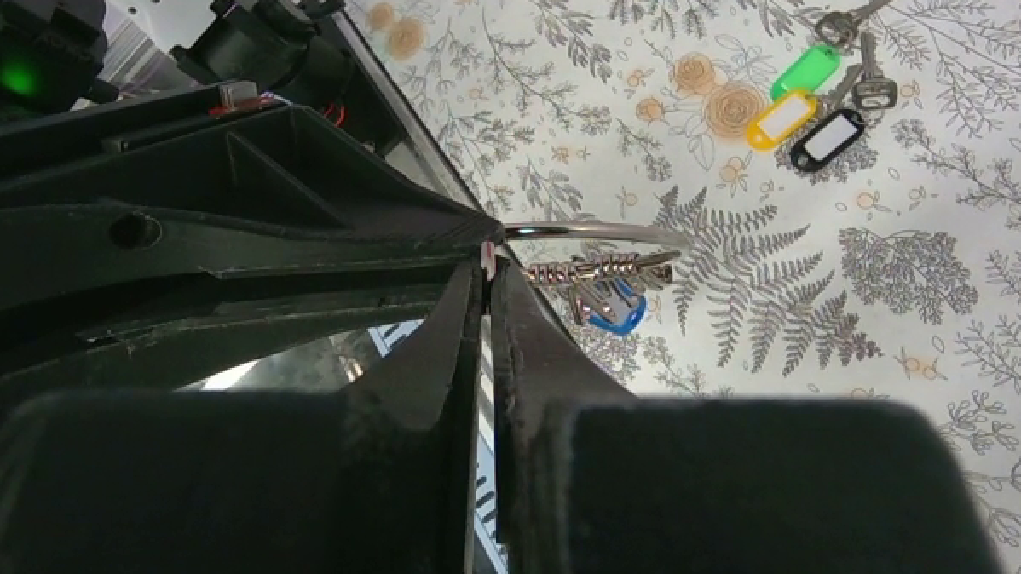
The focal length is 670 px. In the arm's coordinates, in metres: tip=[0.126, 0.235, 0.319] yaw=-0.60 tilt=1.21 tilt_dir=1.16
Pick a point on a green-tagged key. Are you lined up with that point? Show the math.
Green-tagged key: pixel (819, 63)
Where the gripper would land if it went straight down: (721, 348)
Error right in the picture ≈ 0.079 m
Error up in the picture ≈ 0.175 m
Picture right, in the arm's axes = (cos(yaw), sin(yaw)) = (cos(-0.60), sin(-0.60)) = (0.825, -0.565)
Picture up, in the arm's axes = (-sin(yaw), cos(yaw)) = (0.565, 0.825)
Move = error right * picture right + error up * picture up = 0.079 * (0.825, -0.565) + 0.175 * (0.565, 0.825) = (0.164, 0.100) m
New position = tip + move = (0.126, 0.235) + (0.164, 0.100) = (0.290, 0.335) m
Distance to move = sqrt(0.164^2 + 0.100^2) = 0.192 m
Lined up (within 0.02 m)? 0.192 >= 0.02, so no
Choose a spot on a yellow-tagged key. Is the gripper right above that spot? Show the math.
Yellow-tagged key: pixel (796, 106)
Where the gripper would land if it went straight down: (721, 348)
Error right in the picture ≈ 0.063 m
Error up in the picture ≈ 0.147 m
Picture right, in the arm's axes = (cos(yaw), sin(yaw)) = (cos(-0.60), sin(-0.60)) = (0.825, -0.565)
Picture up, in the arm's axes = (-sin(yaw), cos(yaw)) = (0.565, 0.825)
Move = error right * picture right + error up * picture up = 0.063 * (0.825, -0.565) + 0.147 * (0.565, 0.825) = (0.135, 0.086) m
New position = tip + move = (0.126, 0.235) + (0.135, 0.086) = (0.261, 0.321) m
Distance to move = sqrt(0.135^2 + 0.086^2) = 0.160 m
Lined up (within 0.02 m)? 0.160 >= 0.02, so no
